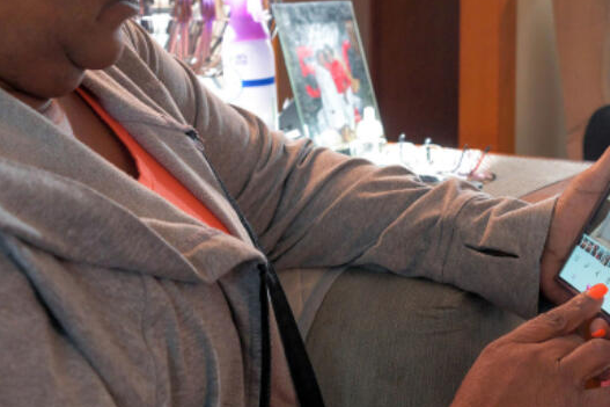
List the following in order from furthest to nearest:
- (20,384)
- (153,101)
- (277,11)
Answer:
(277,11)
(153,101)
(20,384)

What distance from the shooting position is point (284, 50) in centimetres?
137

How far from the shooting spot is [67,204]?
0.54 metres

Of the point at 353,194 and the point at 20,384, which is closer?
the point at 20,384

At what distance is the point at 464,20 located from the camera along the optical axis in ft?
8.34

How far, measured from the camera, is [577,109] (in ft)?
7.63

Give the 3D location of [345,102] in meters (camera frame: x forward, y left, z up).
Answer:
(1.43, -0.06, 0.15)

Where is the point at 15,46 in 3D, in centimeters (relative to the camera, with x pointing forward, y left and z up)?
(59, 17, 9)

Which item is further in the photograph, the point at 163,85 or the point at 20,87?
the point at 163,85

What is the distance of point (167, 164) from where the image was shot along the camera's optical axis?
0.80 metres

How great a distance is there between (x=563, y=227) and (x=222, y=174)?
0.35m

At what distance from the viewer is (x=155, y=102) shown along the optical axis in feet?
2.87

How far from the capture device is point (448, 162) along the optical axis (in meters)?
1.34

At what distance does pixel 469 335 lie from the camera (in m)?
0.93

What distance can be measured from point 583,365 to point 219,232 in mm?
291

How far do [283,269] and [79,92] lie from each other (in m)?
0.29

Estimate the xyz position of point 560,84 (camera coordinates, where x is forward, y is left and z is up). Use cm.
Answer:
(268, -74, 34)

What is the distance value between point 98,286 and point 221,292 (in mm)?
129

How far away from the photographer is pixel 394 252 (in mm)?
959

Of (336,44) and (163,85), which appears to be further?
(336,44)

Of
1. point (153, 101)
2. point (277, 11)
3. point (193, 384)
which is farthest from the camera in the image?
point (277, 11)

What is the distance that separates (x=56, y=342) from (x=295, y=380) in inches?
12.5

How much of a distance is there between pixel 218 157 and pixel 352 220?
15 cm
